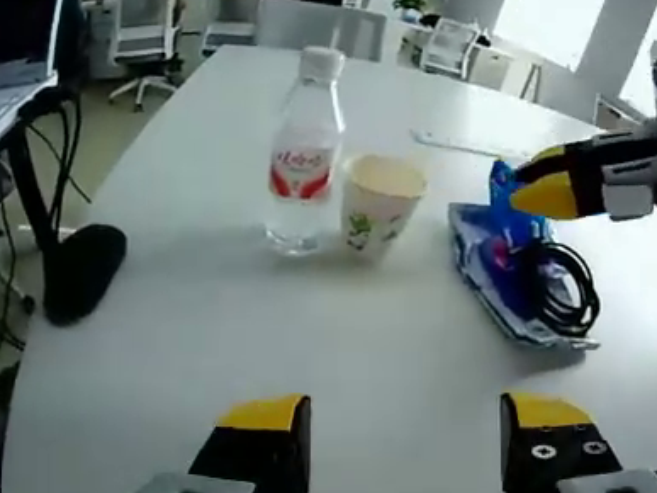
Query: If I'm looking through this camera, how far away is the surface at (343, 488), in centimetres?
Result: Maybe 17.8 cm.
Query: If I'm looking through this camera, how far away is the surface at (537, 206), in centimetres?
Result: Maybe 20.1 cm.
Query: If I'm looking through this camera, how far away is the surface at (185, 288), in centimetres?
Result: Maybe 27.5 cm.
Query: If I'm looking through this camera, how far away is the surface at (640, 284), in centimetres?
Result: Maybe 36.2 cm.
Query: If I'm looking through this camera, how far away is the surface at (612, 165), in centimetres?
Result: Maybe 16.4 cm.
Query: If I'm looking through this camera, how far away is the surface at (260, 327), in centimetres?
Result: Maybe 26.0 cm.
